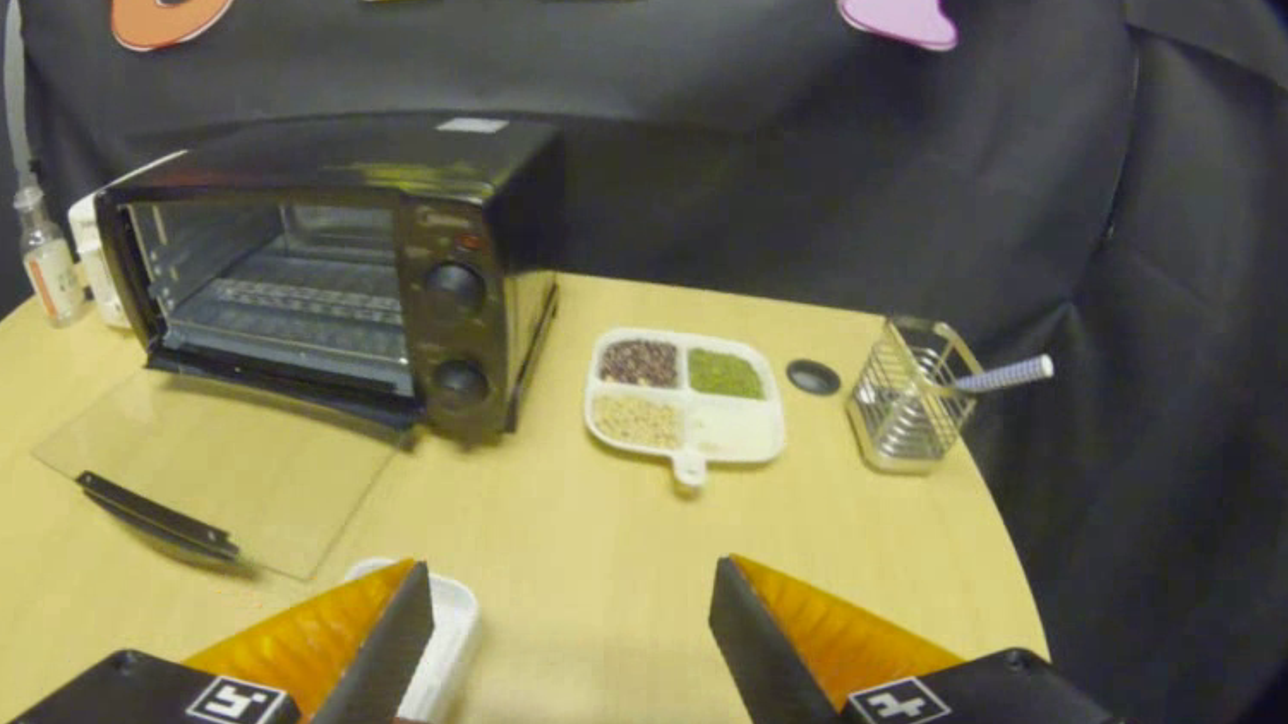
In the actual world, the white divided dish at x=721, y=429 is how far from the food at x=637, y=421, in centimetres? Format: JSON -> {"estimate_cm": 6.5}
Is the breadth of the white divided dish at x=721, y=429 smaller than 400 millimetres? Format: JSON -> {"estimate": true}
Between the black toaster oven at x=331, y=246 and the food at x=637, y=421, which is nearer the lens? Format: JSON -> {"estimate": "food"}
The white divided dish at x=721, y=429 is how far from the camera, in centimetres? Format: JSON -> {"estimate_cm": 40.8}
